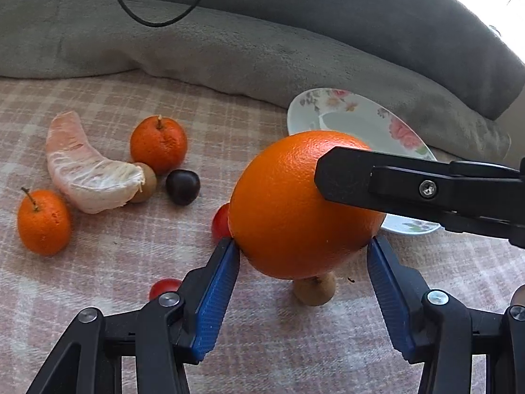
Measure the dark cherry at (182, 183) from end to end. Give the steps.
True span ~ 2.4 cm
Edges: (181, 206), (184, 169)
Apparent span = sqrt((184 - 181)**2 + (206 - 169)**2) = 37 px
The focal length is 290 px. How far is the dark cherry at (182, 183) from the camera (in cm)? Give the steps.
Depth = focal length * true span / apparent span = 290 * 2.4 / 37 = 18.8 cm
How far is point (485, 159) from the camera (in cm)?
43.4
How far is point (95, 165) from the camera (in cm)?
14.1
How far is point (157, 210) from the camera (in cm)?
17.1
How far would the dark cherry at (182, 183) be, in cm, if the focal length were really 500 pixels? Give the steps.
Depth = focal length * true span / apparent span = 500 * 2.4 / 37 = 32.4 cm
